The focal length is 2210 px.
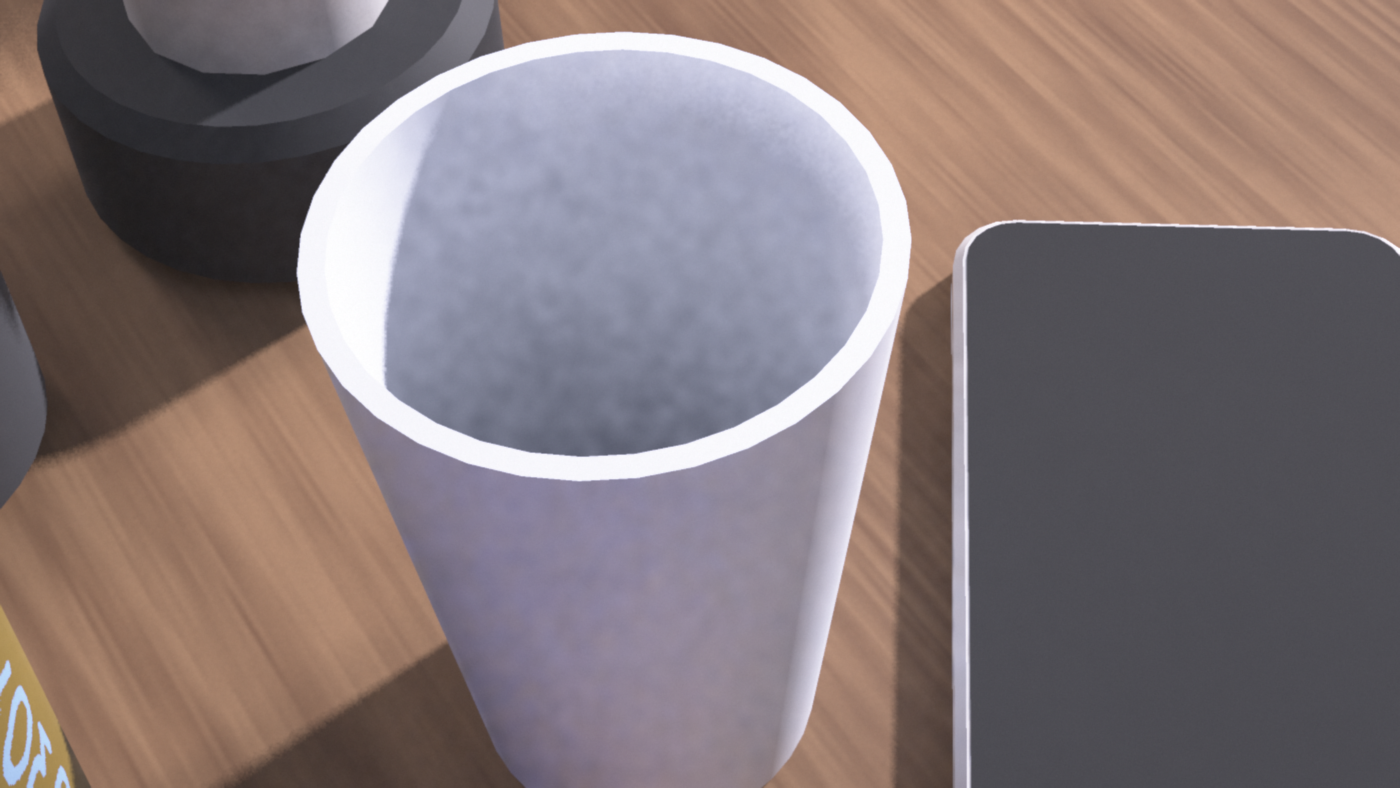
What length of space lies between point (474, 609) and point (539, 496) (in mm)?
35

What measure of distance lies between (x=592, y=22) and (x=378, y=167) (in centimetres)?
15.5

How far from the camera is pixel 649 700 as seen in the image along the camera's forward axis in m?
0.26

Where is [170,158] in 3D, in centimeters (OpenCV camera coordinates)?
(-8.1, -3.6, 33.9)

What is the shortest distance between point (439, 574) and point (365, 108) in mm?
110

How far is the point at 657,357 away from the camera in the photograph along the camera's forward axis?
0.969 feet

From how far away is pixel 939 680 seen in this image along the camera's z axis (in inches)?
12.23

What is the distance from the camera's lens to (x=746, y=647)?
0.26m

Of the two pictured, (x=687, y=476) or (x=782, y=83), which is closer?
(x=687, y=476)

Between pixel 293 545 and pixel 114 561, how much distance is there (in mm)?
27

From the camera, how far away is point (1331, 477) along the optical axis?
0.32 meters

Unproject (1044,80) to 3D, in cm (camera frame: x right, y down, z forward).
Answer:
(6.1, -5.5, 38.8)

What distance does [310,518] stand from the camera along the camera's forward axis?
332 millimetres

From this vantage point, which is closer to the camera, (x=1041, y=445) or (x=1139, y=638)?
(x=1139, y=638)

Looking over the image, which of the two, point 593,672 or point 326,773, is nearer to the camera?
point 593,672

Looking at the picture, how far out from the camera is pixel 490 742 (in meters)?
0.31

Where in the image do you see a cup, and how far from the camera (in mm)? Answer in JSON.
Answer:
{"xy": [609, 328], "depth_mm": 292}

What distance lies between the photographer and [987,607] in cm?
30.8
